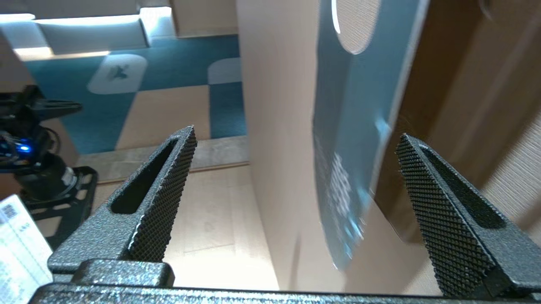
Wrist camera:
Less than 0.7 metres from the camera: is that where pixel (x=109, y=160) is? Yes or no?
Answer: no
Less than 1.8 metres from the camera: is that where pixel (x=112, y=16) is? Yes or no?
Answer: no
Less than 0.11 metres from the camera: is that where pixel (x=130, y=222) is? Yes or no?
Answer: yes
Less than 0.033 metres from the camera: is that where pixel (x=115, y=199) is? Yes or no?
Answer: no
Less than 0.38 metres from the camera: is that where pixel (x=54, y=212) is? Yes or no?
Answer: no
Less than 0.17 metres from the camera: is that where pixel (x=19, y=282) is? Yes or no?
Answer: no
